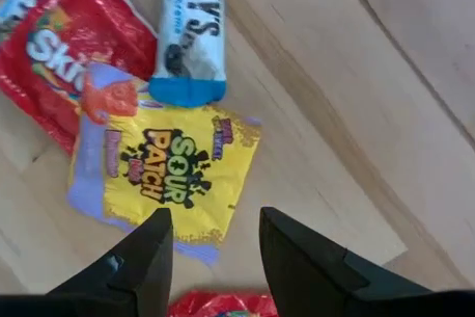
Does the gripper undershoot the blue bar near (193, 35) with its fingertips when it advances 2.6 cm in its pointing direction?

yes

Which way — right or left — should the gripper move to line up with the yellow Sour Patch packet near (163, 170)?

left

Up or down: which image direction moves the gripper away from the blue bar near (193, 35)?

down

